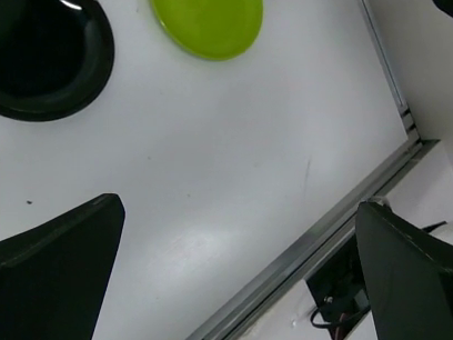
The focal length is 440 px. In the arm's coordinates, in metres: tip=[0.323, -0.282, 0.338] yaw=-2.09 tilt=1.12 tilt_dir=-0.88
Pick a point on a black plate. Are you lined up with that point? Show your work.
Black plate: at (23, 37)
Spot straight below the gripper: (47, 206)
Gap right in the image ≈ -0.033 m
Gap up in the image ≈ 0.153 m
Image right, in the arm's axes = (cos(yaw), sin(yaw)) = (cos(-2.09), sin(-2.09)) = (-0.496, -0.868)
Image up, in the arm's axes = (-sin(yaw), cos(yaw)) = (0.868, -0.496)
Move = gap right × image right + gap up × image up = -0.033 × (-0.496, -0.868) + 0.153 × (0.868, -0.496) = (0.149, -0.047) m
New position = tip + move = (0.323, -0.282) + (0.149, -0.047) = (0.472, -0.329) m
Length of the move = √(0.149² + (-0.047)²) = 0.156 m
Lined up (within 0.02 m)? 0.156 ≥ 0.02, so no
